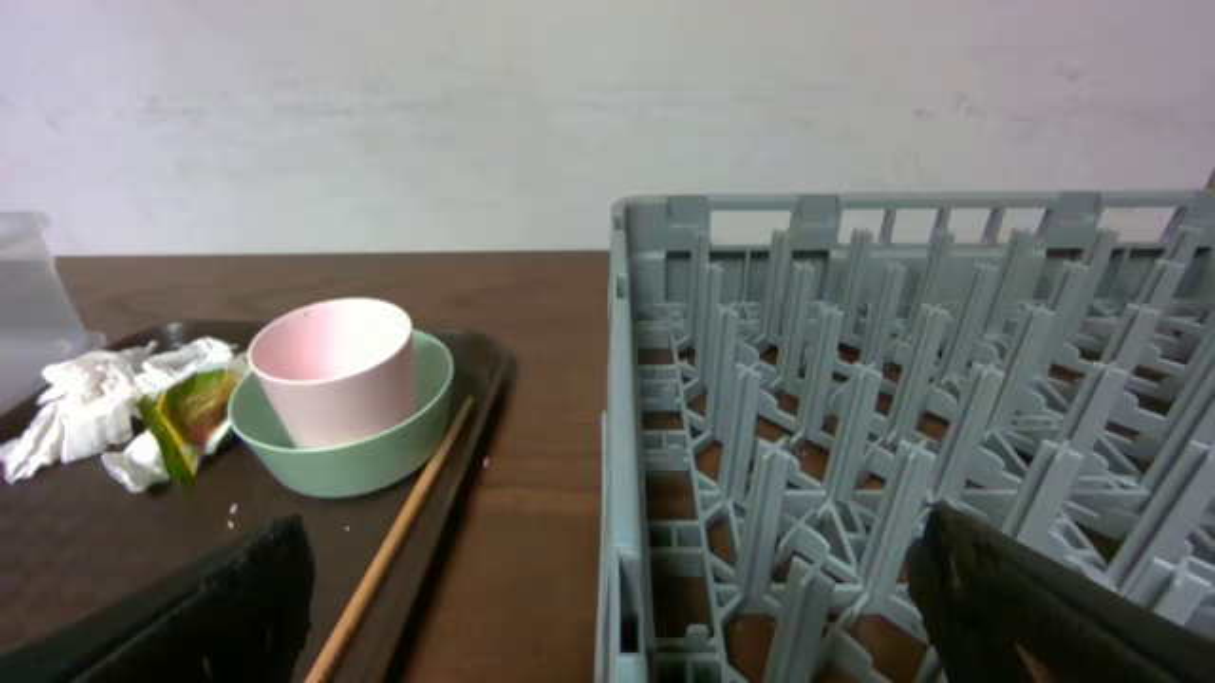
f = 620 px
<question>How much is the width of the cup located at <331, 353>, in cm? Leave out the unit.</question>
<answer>6.8</answer>
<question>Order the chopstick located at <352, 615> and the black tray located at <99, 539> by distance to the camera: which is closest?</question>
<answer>chopstick</answer>
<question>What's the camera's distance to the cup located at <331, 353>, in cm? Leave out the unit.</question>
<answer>32.4</answer>
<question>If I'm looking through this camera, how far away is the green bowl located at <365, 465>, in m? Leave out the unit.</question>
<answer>0.302</answer>
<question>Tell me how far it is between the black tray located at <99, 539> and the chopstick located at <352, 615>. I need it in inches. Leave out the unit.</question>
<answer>6.0</answer>
